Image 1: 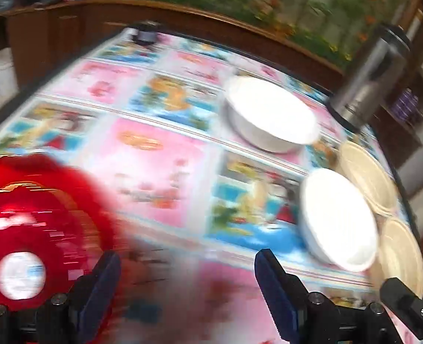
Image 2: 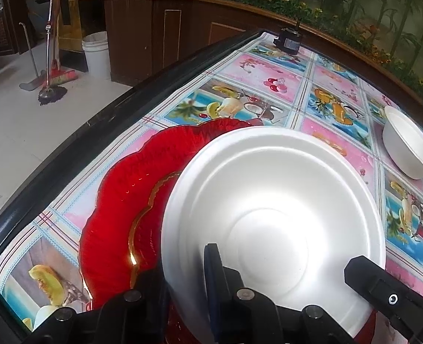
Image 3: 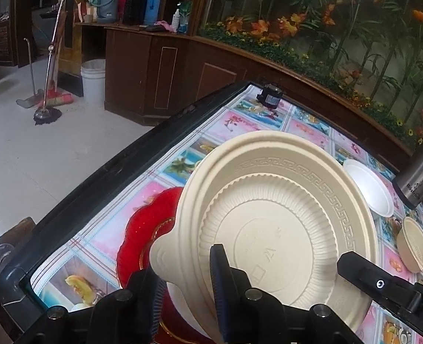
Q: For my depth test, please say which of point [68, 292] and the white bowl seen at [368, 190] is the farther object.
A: The white bowl seen at [368, 190].
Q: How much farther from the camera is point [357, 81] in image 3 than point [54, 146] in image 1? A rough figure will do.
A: 892mm.
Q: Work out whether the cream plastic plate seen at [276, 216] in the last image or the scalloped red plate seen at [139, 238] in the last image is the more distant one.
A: The scalloped red plate.
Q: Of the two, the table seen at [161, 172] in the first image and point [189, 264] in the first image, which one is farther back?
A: The table seen at [161, 172] in the first image.
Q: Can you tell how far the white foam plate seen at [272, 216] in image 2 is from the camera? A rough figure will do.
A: 150mm.
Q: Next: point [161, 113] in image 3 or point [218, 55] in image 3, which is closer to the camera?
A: Point [218, 55] in image 3.
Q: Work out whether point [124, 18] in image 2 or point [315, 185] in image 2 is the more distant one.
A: Point [124, 18] in image 2.
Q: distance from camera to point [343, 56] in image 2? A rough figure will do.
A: 991mm.
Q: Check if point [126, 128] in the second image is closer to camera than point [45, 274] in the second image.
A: No.
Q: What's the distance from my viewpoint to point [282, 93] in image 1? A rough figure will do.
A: 359mm.
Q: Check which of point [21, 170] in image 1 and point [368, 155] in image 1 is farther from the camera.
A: Point [368, 155] in image 1.
